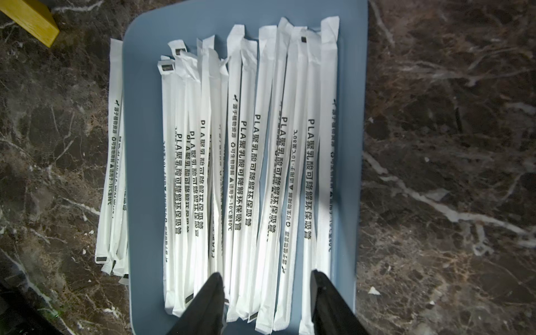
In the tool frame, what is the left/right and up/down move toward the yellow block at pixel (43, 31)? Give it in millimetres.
left: 284mm, up: 130mm
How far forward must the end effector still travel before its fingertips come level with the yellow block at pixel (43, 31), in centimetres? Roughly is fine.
~22cm
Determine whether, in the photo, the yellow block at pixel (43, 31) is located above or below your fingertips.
above
